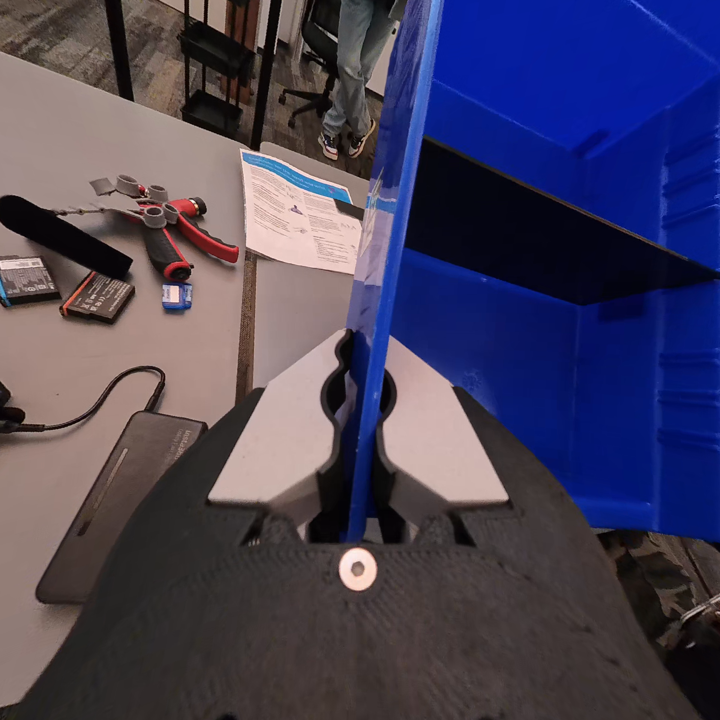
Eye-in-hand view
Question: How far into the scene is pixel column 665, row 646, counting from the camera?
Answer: 0.371 m

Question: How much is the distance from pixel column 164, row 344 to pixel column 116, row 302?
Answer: 0.062 m

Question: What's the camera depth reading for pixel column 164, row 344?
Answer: 0.314 m

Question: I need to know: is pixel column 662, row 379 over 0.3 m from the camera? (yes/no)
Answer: no

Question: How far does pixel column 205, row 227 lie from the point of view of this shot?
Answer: 0.430 m

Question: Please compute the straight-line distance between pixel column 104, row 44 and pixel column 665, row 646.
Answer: 3.372 m

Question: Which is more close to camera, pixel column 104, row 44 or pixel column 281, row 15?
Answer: pixel column 104, row 44

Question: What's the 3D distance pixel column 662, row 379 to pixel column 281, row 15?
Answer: 4.596 m

